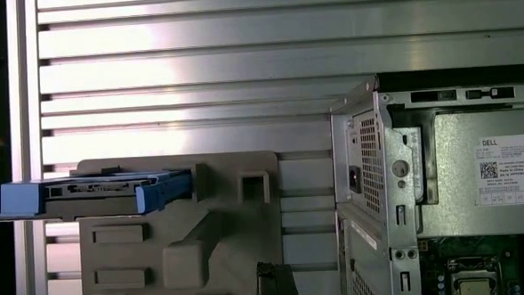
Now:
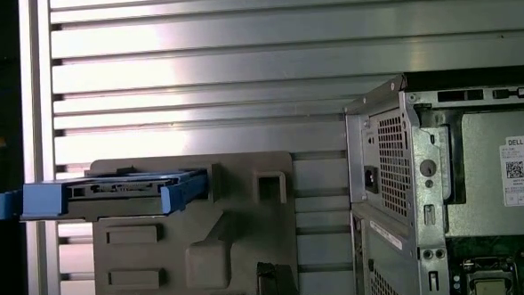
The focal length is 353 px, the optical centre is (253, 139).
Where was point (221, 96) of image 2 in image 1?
[210, 96]
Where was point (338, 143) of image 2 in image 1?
[325, 143]
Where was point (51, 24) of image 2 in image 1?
[38, 24]
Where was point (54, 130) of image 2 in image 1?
[42, 130]
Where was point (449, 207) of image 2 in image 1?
[423, 207]
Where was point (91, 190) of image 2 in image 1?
[68, 190]
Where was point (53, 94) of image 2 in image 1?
[41, 94]
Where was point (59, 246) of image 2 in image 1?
[46, 245]
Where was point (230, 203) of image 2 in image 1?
[216, 203]
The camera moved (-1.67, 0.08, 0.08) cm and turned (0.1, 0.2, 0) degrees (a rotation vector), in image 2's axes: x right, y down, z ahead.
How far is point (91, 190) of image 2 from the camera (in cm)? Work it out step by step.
In image 1: (68, 190)
Lens distortion: small
With the camera's turn undone = (68, 190) rotated by (-0.1, -0.2, 0) degrees = (66, 191)
Disparity in x = 66 - 91 = -25 px
Pixels from centre = 66 - 253 = -187 px
Depth = (focal length * move right - pixels from centre * move ahead) / disparity = (353 * (-1.67) - (-187) * 0.08) / (-25) = (-589.51 - (-14.96)) / (-25) = -574.55 / (-25) = 23.0 cm
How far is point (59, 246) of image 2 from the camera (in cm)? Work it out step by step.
In image 1: (46, 245)
Lens distortion: small
With the camera's turn undone = (46, 245) rotated by (-0.1, -0.2, 0) degrees = (44, 246)
Disparity in x = 44 - 59 = -15 px
Pixels from centre = 44 - 253 = -209 px
Depth = (focal length * move right - pixels from centre * move ahead) / disparity = (353 * (-1.67) - (-209) * 0.08) / (-15) = (-589.51 - (-16.72)) / (-15) = -572.79 / (-15) = 38.2 cm
